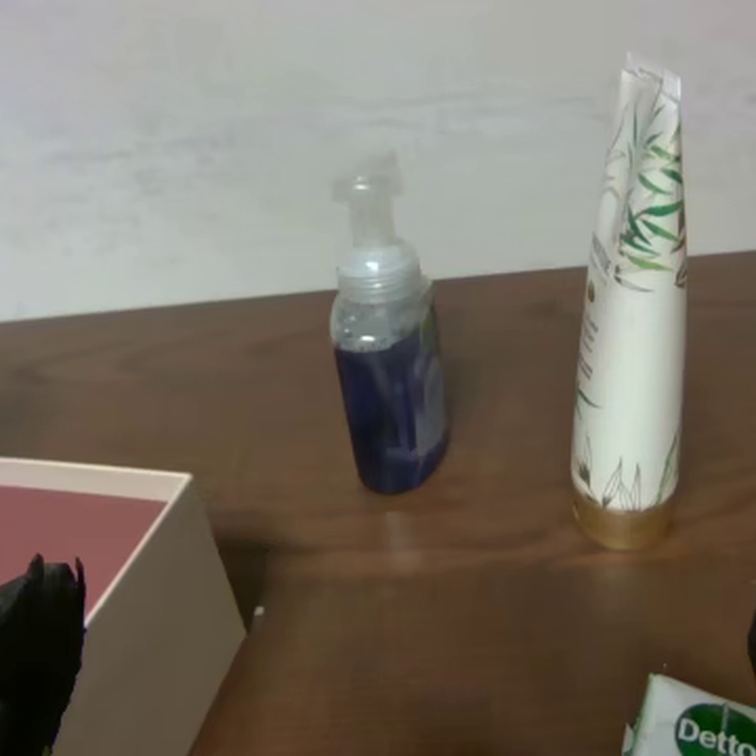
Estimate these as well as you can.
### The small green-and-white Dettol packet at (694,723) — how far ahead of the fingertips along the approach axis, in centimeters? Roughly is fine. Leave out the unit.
8

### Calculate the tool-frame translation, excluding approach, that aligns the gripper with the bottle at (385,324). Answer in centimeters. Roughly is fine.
left 2; down 4

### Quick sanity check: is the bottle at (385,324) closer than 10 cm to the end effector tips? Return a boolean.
false

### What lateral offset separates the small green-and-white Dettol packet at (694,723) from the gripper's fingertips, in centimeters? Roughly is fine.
right 9

